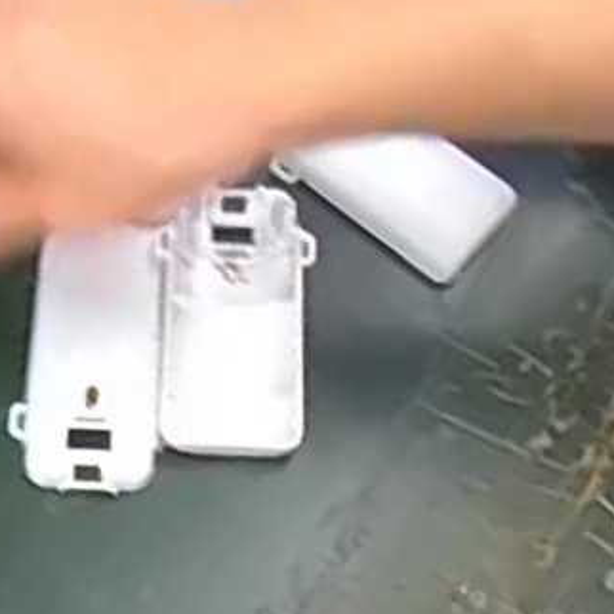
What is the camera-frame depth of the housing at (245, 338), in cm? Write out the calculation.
Edge pixels: (242, 188), (232, 459)
True span across the line of sight ≈ 8.9 cm
Span in pixels = √((242 − 232)² + (459 − 188)²) = 271 px
Focal length ≈ 1240 px
Distance = focal length × true span ÷ span in pixels = 1240 × 8.9 ÷ 271 = 40.7 cm
